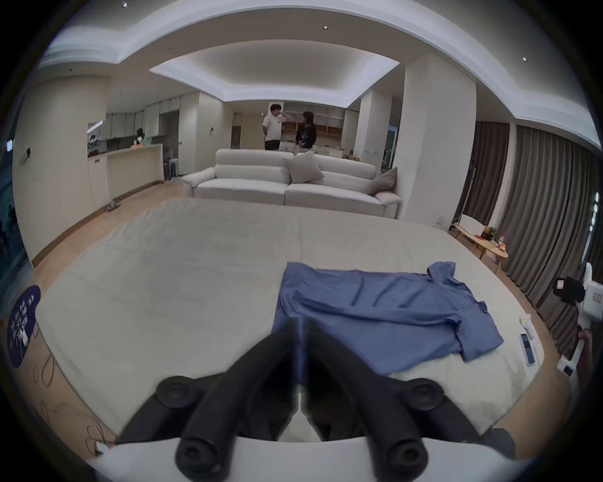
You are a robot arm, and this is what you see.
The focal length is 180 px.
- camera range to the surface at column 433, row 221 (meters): 1.8
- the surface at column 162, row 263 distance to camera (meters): 0.4
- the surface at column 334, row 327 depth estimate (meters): 0.3
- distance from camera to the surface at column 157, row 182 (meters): 3.2
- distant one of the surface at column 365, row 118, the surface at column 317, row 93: surface at column 317, row 93
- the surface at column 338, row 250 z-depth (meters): 0.6
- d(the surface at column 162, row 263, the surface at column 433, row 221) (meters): 2.5
